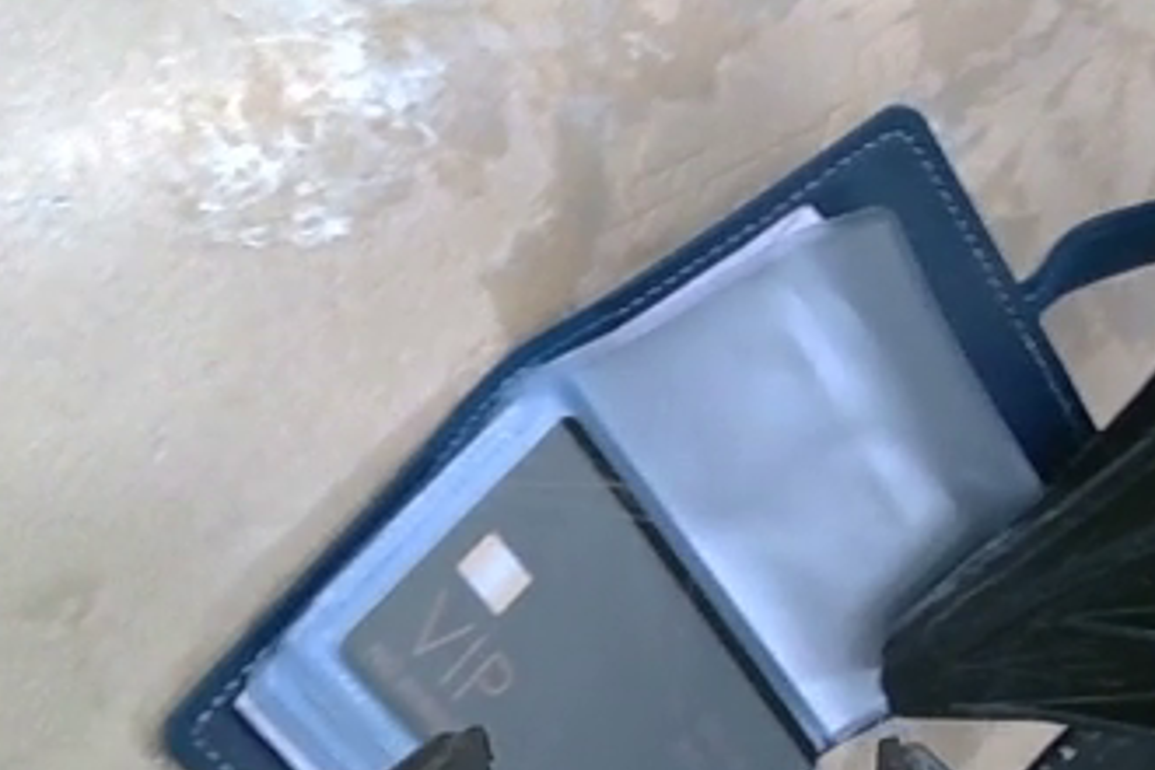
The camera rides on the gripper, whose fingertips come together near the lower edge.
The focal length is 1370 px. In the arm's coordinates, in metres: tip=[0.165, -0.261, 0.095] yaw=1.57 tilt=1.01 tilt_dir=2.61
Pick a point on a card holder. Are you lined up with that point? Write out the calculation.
Card holder: pixel (267, 705)
Going straight down, the gripper lands at: (384, 693)
Gap right in the image ≈ -0.016 m
Gap up in the image ≈ -0.001 m
Image right, in the arm's axes = (cos(yaw), sin(yaw)) = (cos(1.57), sin(1.57)) = (0.001, 1.000)
Image up, in the arm's axes = (-sin(yaw), cos(yaw)) = (-1.000, 0.001)
Move = gap right × image right + gap up × image up = -0.016 × (0.001, 1.000) + (-0.001) × (-1.000, 0.001) = (0.001, -0.016) m
Target = tip + move = (0.165, -0.261) + (0.001, -0.016) = (0.166, -0.277) m
Distance to move = √(0.001² + (-0.016)²) = 0.016 m
Lined up (within 0.02 m)? 0.016 < 0.02, so yes
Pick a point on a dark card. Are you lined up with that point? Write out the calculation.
Dark card: pixel (547, 624)
Going straight down, the gripper lands at: (384, 693)
Gap right in the image ≈ 0.028 m
Gap up in the image ≈ 0.009 m
Image right, in the arm's axes = (cos(yaw), sin(yaw)) = (cos(1.57), sin(1.57)) = (0.001, 1.000)
Image up, in the arm's axes = (-sin(yaw), cos(yaw)) = (-1.000, 0.001)
Move = gap right × image right + gap up × image up = 0.028 × (0.001, 1.000) + 0.009 × (-1.000, 0.001) = (-0.009, 0.028) m
Target = tip + move = (0.165, -0.261) + (-0.009, 0.028) = (0.156, -0.233) m
Distance to move = √((-0.009)² + 0.028²) = 0.029 m
Lined up (within 0.02 m)? 0.029 ≥ 0.02, so no
